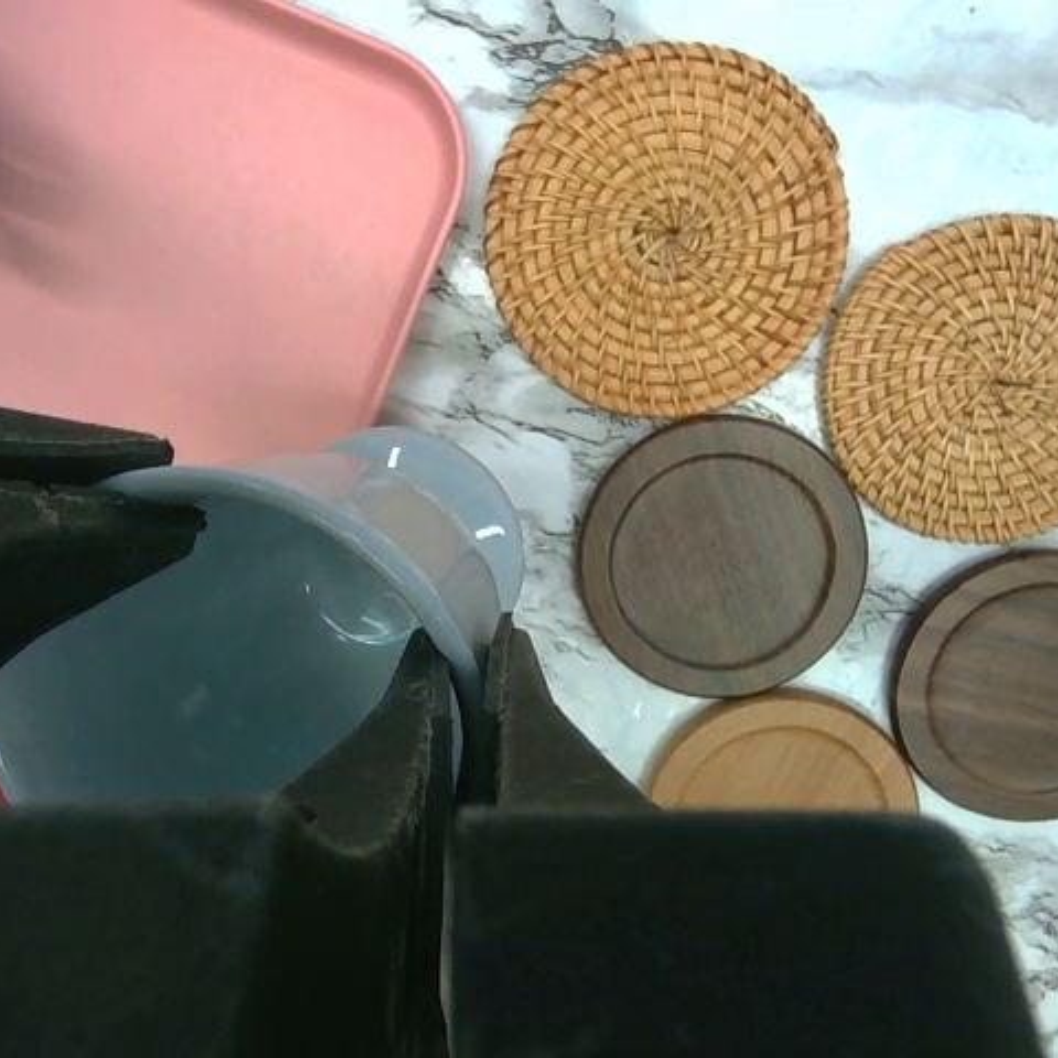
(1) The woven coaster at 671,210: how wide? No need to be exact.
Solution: 10 cm.
